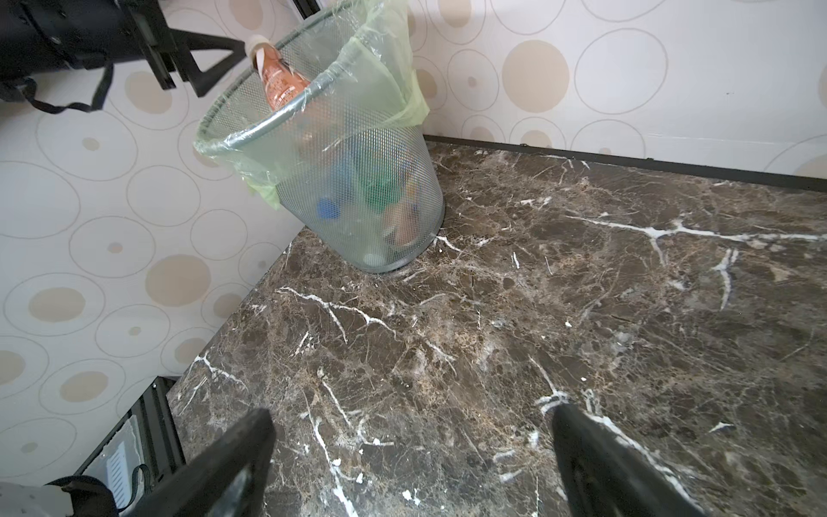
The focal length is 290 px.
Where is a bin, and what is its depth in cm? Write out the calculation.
Position in the image: (334, 158)
Opposite edges: (292, 213), (411, 51)
Size in the image = sqrt((411 - 292)^2 + (213 - 51)^2) = 201 px
Actual size: about 22.5 cm
Depth = focal length * actual size / size in the image = 290 * 22.5 / 201 = 32.5 cm
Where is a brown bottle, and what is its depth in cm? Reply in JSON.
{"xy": [282, 81], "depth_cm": 32.4}
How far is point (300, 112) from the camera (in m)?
0.262
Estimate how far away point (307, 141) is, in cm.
28.6
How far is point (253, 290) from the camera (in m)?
0.626
